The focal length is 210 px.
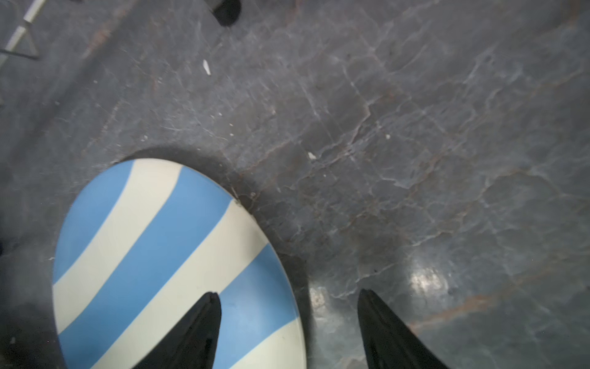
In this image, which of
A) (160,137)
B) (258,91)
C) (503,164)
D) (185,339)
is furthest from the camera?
(160,137)

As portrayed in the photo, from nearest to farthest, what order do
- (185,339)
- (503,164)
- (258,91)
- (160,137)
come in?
(185,339), (503,164), (258,91), (160,137)

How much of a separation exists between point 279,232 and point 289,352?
6.0 centimetres

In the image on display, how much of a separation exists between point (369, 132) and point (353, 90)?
0.069ft

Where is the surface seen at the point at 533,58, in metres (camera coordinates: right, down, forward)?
(0.097, -0.046, 0.081)

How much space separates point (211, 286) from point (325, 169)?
94 millimetres

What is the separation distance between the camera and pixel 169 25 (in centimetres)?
13.0

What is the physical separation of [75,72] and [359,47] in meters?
0.206

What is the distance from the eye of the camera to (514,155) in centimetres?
8.5

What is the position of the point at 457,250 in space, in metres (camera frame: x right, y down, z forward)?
(0.076, 0.028, 0.092)

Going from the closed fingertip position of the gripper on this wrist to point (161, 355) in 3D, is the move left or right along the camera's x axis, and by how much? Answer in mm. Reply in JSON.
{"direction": "left", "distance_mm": 36}

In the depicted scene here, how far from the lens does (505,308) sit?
89 mm

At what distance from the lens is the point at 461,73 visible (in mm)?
88

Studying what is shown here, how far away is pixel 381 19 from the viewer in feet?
0.315

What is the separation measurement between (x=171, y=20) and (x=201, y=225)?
0.121 metres

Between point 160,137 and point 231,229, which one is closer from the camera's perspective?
point 231,229

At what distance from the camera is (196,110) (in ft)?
0.419

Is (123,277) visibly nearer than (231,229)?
No

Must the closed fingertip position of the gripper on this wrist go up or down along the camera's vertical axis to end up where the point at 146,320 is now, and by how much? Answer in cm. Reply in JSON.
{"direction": "down", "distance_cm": 3.7}

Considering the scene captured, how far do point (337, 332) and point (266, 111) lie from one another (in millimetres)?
118

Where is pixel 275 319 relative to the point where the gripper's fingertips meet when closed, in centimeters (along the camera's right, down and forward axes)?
(-0.6, 1.9, 1.8)

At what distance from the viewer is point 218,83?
0.122 m

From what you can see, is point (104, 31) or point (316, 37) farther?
point (104, 31)

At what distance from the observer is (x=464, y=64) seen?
0.088 m

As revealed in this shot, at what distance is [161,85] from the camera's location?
13.4cm

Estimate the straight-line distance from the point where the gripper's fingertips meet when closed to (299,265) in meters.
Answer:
0.023

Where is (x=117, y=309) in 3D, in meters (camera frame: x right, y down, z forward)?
(-0.123, 0.085, 0.148)
